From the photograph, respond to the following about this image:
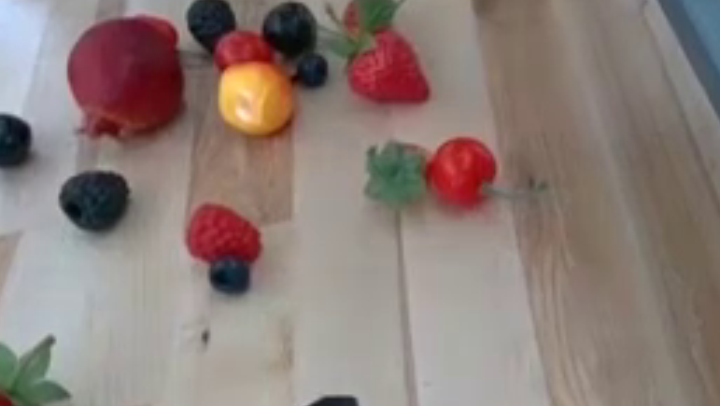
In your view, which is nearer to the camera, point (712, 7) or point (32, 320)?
point (712, 7)

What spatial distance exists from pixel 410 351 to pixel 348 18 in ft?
0.60

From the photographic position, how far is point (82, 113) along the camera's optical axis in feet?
1.50

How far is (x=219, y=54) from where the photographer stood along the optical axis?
43.1cm

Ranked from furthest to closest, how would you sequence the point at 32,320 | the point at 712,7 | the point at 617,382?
the point at 32,320, the point at 617,382, the point at 712,7

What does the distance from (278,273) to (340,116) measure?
0.09 metres

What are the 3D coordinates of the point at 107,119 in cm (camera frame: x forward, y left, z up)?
(41.9, 10.4, 3.5)

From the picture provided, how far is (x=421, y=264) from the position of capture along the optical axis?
34.5 cm

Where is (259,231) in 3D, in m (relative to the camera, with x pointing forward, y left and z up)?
(0.377, 0.038, -0.012)

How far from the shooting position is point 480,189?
1.149 ft

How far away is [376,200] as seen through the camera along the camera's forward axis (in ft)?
1.22

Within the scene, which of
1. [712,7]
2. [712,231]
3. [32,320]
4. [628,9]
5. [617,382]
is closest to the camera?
[712,7]

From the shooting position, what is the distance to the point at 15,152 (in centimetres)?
43.8

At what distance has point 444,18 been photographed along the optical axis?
43.8 cm

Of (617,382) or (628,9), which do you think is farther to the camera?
(628,9)

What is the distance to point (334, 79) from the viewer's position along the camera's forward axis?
42.6 cm

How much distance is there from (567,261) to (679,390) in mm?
66

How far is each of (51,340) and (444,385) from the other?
14.2cm

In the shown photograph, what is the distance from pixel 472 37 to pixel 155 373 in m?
0.20

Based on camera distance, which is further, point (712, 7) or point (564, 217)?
point (564, 217)

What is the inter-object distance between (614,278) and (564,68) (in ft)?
0.38

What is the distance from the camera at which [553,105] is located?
1.256ft

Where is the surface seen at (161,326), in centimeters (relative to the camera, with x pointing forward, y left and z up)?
(35.9, 7.2, -4.7)
